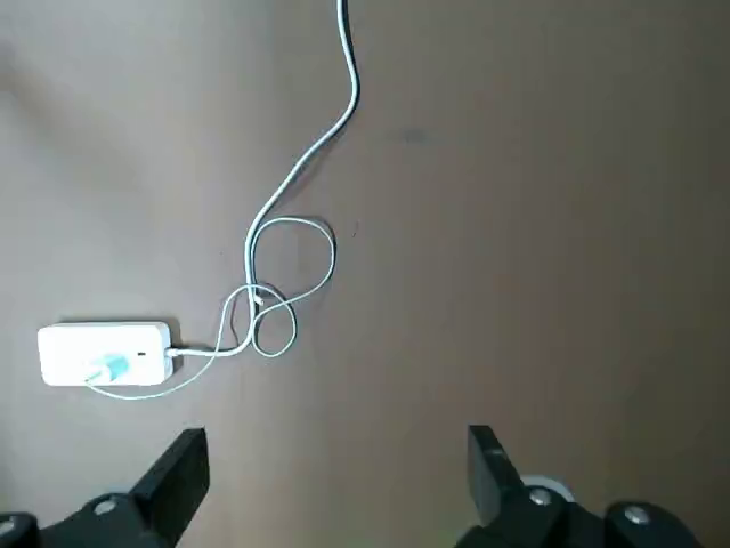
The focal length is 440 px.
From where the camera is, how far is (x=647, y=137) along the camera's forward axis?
1.922 feet

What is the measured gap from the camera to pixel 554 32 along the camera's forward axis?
1.880 feet

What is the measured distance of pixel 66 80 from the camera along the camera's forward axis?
605mm

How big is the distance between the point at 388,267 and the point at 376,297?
0.149 ft

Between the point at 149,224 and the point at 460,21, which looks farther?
the point at 149,224

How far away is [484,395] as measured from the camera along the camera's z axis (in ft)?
2.110

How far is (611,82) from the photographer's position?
579 mm

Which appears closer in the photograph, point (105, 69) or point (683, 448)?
point (105, 69)

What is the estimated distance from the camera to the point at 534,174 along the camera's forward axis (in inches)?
23.56

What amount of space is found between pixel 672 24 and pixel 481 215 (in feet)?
1.112

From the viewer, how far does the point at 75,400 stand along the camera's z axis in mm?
668

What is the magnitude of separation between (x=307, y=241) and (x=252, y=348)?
0.178 m

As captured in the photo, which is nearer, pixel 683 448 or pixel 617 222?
pixel 617 222

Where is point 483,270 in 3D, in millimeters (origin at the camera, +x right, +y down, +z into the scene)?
(163, -8, 619)

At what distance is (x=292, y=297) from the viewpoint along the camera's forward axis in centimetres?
63.4

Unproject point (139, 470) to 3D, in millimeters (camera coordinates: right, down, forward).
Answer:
(-352, 302, 680)

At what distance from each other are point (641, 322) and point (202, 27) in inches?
28.69

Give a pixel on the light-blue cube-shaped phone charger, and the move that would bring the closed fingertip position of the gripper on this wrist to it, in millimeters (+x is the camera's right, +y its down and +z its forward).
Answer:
[112,368], offset (-349, 75, 462)
